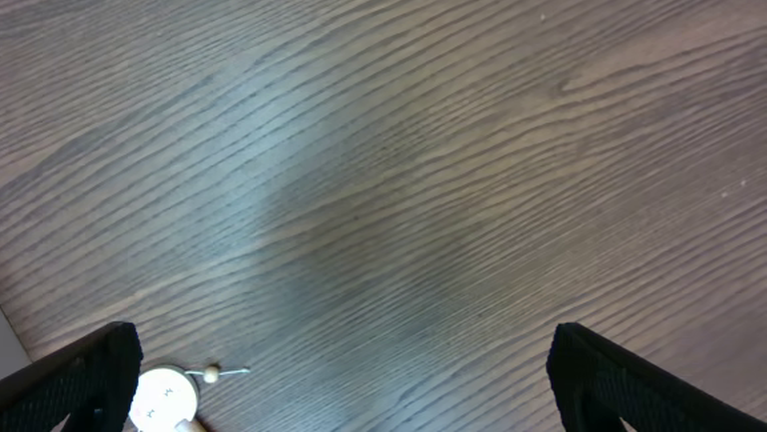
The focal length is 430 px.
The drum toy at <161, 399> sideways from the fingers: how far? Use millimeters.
129 mm left
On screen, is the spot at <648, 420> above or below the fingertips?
below
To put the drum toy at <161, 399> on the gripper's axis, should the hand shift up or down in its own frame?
down
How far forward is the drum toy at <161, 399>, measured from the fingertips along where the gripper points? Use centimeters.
15.0 cm
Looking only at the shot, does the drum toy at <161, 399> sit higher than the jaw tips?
no
